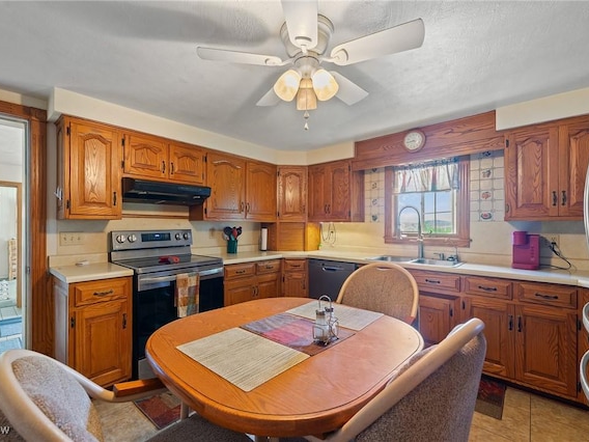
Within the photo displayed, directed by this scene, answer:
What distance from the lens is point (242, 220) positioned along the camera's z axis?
3.51m

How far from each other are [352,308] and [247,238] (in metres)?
2.45

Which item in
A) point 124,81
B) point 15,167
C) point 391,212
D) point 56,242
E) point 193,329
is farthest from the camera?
point 15,167

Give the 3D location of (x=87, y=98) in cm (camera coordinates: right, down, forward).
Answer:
(-167, -99, 226)

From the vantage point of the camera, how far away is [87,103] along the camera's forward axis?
7.43 feet

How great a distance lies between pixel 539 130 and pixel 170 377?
3.03 m

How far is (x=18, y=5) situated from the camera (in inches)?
50.8

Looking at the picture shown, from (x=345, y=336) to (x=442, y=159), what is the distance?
2.47m

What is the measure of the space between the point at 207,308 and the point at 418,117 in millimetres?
2696

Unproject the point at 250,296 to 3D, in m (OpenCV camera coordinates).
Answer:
(-0.49, 0.83, 3.18)

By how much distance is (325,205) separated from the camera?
12.4 ft

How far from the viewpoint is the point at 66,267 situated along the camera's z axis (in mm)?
2372

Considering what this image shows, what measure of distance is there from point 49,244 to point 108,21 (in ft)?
6.26

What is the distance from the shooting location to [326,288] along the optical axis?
3348mm

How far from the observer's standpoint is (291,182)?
394 cm

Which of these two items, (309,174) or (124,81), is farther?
(309,174)

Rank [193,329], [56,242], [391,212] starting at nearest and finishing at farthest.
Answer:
[193,329]
[56,242]
[391,212]

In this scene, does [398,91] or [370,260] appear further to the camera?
[370,260]

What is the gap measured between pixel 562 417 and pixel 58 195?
3994 mm

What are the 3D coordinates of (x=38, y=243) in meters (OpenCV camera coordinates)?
(-2.10, 0.18, 2.29)

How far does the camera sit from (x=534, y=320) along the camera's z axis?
2143mm

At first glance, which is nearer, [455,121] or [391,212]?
[455,121]

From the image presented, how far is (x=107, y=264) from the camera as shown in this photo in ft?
8.37
